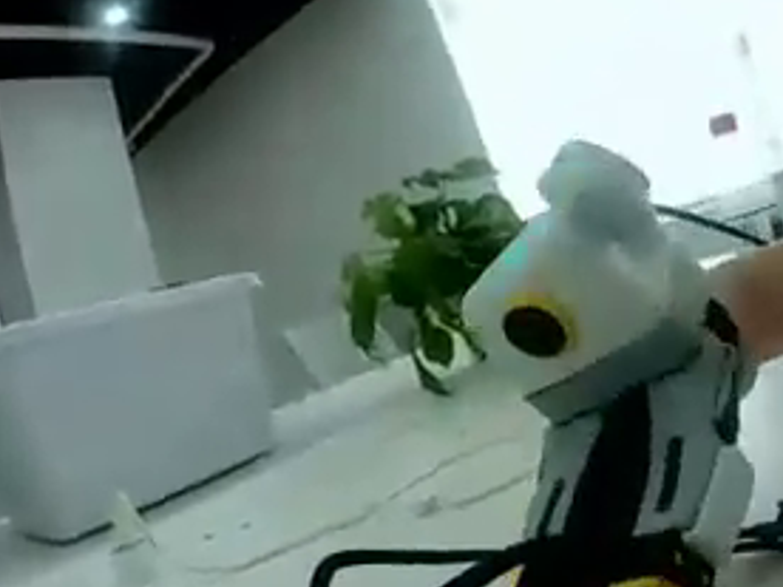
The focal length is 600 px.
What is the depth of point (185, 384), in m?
0.713
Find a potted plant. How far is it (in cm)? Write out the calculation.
Position in the image: (443, 225)
Edges: (403, 345), (455, 165)
Size in the image = sqrt((455 - 403)^2 + (345 - 165)^2) = 187 px
Real size: about 29.5 cm
Distance from the camera = focal length * real size / size in the image = 600 * 29.5 / 187 = 94.7 cm
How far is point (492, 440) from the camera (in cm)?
52.1
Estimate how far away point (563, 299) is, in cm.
18.2
